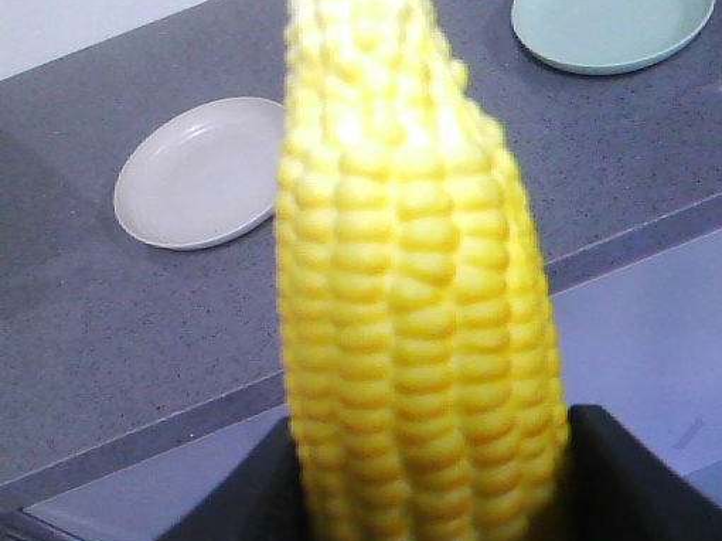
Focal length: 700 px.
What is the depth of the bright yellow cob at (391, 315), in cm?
9.9
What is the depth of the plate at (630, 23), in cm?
67.1
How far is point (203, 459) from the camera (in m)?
0.62
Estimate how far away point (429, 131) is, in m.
0.09
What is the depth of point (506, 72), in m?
0.71
